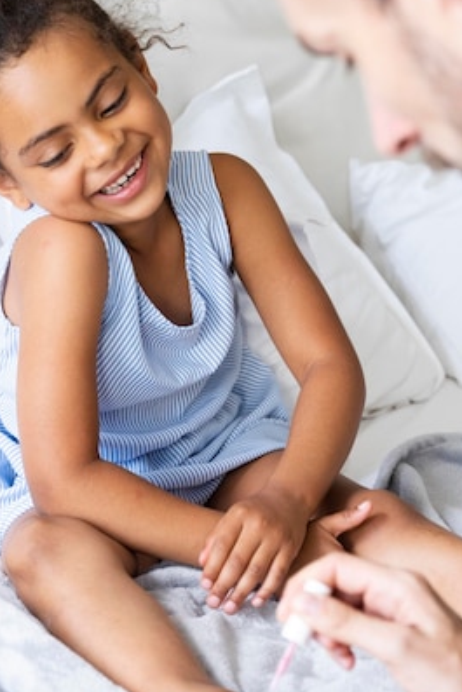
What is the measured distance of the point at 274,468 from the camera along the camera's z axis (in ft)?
5.47

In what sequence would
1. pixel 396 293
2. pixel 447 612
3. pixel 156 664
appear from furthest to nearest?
pixel 396 293 > pixel 156 664 > pixel 447 612

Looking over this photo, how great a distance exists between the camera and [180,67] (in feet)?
7.35

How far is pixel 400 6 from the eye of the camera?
850mm

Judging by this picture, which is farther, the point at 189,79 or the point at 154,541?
the point at 189,79

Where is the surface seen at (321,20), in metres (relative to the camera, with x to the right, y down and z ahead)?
(0.06, -0.20, 0.92)

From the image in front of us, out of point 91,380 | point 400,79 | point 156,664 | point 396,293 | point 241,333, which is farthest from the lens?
point 396,293

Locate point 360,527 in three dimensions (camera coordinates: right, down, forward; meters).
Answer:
(0.13, 0.19, 1.52)

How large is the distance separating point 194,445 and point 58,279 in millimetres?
268

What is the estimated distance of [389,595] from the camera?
1058mm

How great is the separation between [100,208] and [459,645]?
2.40 ft

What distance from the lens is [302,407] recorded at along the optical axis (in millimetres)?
1648

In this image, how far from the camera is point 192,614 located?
144cm

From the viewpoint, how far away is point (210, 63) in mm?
2278

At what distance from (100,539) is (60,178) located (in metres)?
0.39

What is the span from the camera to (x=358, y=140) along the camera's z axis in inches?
95.2

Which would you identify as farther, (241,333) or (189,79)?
(189,79)

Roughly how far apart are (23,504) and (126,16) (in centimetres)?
71

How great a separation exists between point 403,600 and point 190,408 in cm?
70

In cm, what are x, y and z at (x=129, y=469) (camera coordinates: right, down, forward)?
(-12, 14, 167)

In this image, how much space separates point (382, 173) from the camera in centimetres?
231

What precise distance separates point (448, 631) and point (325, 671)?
0.32m
